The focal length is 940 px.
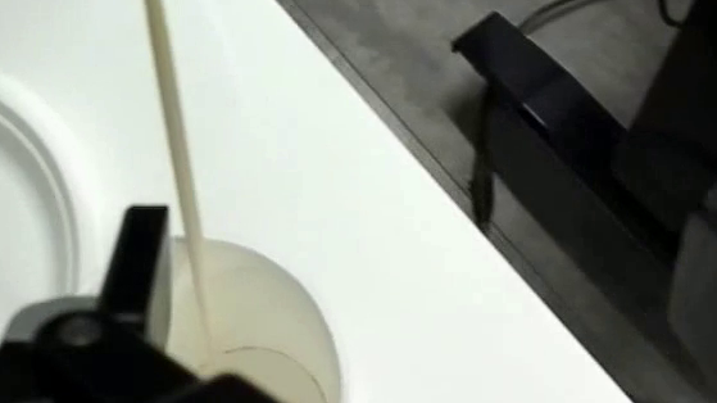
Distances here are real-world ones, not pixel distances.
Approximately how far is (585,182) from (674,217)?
0.125 m

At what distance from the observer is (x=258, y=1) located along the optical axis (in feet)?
1.389

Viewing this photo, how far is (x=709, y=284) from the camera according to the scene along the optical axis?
6.15 inches

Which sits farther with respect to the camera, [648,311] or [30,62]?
[648,311]

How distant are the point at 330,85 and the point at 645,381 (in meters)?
0.911

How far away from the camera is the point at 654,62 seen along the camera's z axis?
4.395ft

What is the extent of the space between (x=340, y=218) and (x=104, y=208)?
0.101m

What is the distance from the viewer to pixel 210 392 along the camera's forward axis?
0.096 metres

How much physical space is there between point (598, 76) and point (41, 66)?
1.040 meters

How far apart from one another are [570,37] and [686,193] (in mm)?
421

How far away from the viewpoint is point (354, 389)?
1.200 feet

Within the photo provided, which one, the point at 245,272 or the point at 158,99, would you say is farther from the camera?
the point at 158,99

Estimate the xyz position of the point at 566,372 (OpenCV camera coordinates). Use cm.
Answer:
(7.5, 6.3, 36.5)

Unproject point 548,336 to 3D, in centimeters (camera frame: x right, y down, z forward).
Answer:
(7.0, 5.0, 37.0)

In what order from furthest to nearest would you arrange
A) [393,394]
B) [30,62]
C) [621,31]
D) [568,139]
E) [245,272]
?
[621,31]
[568,139]
[30,62]
[393,394]
[245,272]

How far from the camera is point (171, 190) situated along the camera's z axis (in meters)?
0.395

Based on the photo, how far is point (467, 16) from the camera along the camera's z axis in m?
1.385

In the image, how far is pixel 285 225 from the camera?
0.388m

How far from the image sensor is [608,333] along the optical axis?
4.023 ft

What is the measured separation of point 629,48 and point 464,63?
222 mm

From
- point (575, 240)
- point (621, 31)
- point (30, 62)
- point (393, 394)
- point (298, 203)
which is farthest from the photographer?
point (621, 31)

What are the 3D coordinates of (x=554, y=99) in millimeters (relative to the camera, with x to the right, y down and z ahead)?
(239, -128, 1197)

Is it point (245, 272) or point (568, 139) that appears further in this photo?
point (568, 139)
